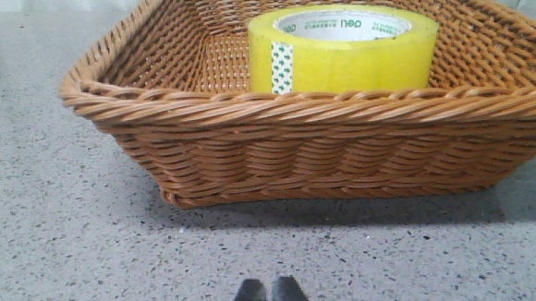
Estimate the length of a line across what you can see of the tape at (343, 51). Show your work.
Physical span ≈ 10.7 cm
Edge pixels: (248, 50), (435, 45)
Span in the image = sqrt((435 - 248)^2 + (50 - 45)^2) = 187 px
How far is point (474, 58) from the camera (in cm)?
30.1
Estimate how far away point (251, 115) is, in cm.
17.1
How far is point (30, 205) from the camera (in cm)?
23.9
